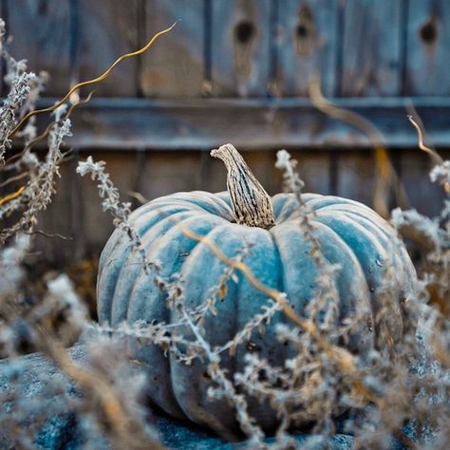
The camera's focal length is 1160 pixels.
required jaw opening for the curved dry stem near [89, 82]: 0.4 centimetres
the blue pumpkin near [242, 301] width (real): 24.4 centimetres
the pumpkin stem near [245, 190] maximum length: 7.7 centimetres
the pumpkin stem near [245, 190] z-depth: 96.0 centimetres
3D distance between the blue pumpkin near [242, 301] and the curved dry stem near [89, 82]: 20.9 centimetres
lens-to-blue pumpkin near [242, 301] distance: 87.8 centimetres
